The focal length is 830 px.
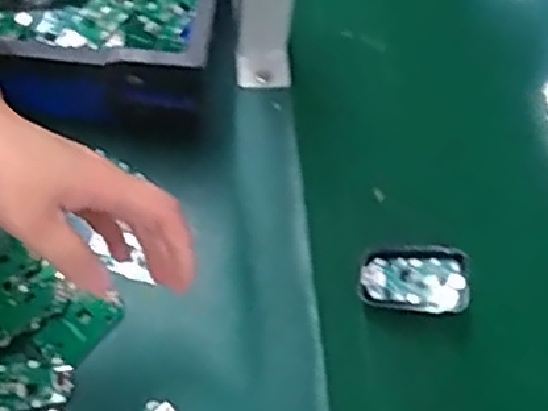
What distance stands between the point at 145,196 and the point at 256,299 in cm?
19.9

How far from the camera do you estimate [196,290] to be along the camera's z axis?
58.4 centimetres

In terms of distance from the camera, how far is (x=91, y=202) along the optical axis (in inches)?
15.63

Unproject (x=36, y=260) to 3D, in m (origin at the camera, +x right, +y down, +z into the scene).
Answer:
(-0.169, 0.039, 0.580)

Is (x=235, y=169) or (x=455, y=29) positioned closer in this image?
(x=235, y=169)

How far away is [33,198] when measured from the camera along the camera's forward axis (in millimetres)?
379

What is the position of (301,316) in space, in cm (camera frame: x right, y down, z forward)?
(1.8, 7.8, 58.4)

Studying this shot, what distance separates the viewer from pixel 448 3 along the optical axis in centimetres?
90.0

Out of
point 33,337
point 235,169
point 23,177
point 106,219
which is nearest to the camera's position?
point 23,177

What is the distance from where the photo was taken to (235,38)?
65.2cm

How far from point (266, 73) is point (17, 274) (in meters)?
0.253

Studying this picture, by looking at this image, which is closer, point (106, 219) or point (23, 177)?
point (23, 177)

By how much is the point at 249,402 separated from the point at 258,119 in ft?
0.711

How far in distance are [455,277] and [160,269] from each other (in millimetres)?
220

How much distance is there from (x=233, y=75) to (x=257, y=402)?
256 millimetres

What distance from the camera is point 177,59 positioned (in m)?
0.554

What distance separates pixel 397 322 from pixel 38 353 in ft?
0.810

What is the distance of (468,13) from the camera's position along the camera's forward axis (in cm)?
90.1

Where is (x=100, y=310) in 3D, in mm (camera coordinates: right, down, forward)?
(-119, 72, 565)

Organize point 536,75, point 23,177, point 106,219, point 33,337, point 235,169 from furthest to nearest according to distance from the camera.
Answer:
1. point 536,75
2. point 235,169
3. point 33,337
4. point 106,219
5. point 23,177

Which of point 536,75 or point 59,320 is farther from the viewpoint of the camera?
point 536,75

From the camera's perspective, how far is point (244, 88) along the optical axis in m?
0.657

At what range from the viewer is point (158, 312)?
573mm
